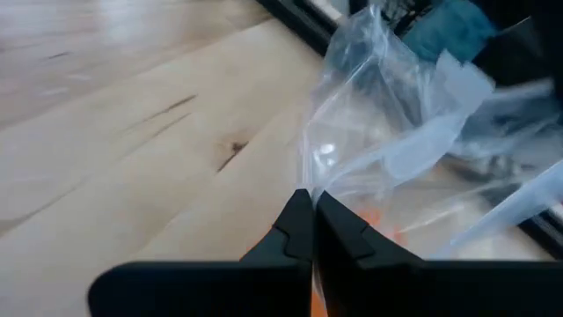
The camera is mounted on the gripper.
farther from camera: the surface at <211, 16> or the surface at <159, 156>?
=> surface at <211, 16>
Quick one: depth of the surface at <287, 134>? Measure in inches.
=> 9.5
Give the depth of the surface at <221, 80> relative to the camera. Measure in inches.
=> 9.3
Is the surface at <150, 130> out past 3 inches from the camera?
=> yes
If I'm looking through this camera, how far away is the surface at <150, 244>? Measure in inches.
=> 5.6
